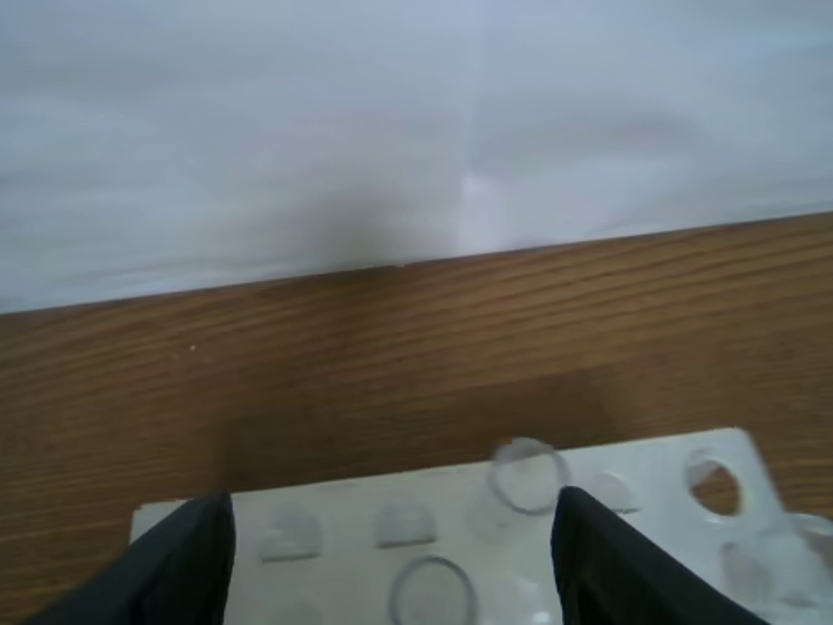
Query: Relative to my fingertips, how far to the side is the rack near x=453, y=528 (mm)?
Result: Around 16 millimetres to the right.
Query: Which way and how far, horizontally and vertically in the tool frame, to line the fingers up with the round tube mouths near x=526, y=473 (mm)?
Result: Shift 38 millimetres to the right and 39 millimetres down.
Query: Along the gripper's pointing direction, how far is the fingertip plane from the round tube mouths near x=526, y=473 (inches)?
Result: About 2.2 inches.
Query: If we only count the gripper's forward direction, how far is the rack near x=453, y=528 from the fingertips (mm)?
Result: Estimated 44 millimetres.
